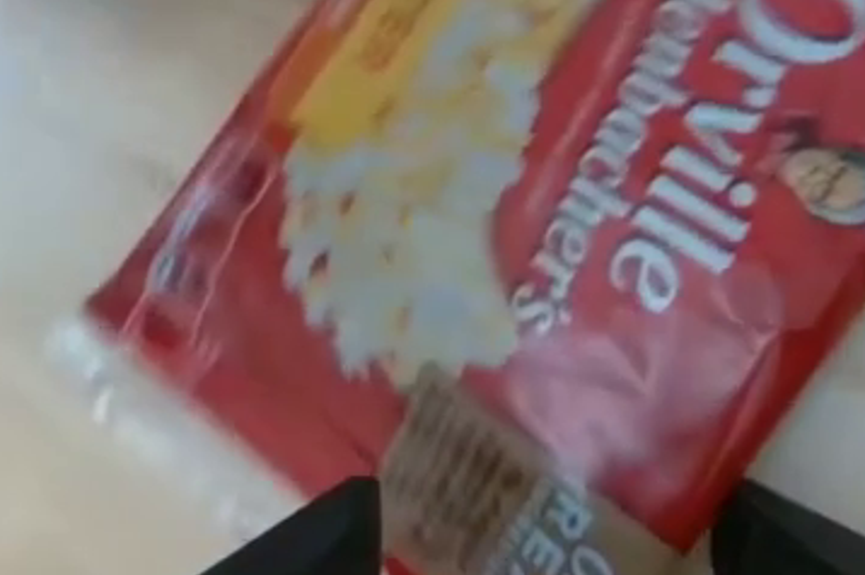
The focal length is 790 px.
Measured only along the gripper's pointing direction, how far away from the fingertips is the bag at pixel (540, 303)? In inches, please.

0.5

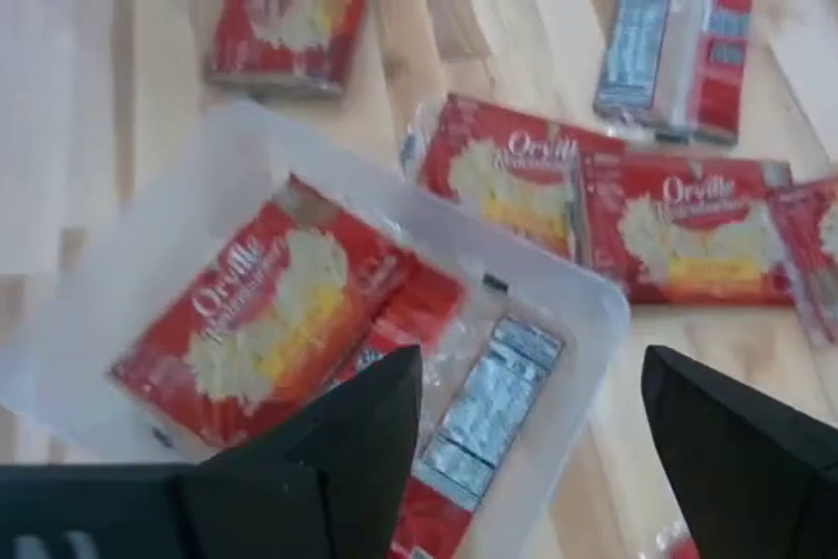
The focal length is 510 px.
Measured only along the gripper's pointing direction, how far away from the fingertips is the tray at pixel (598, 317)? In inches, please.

7.4

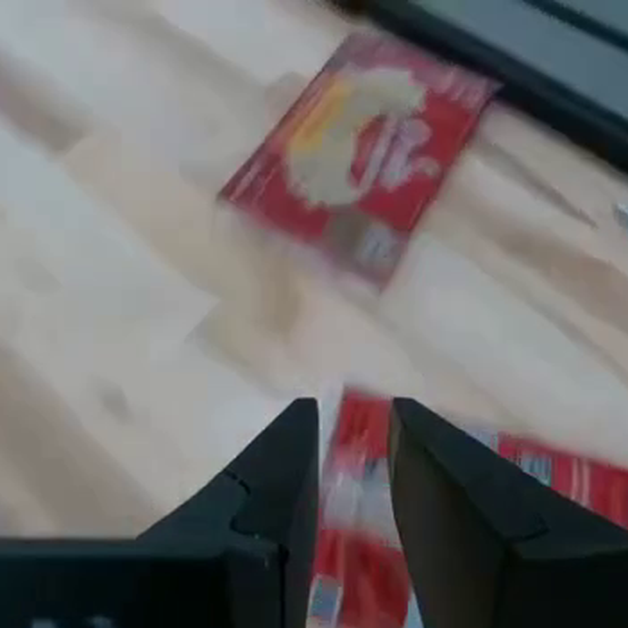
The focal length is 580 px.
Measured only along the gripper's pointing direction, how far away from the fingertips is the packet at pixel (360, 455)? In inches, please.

5.3

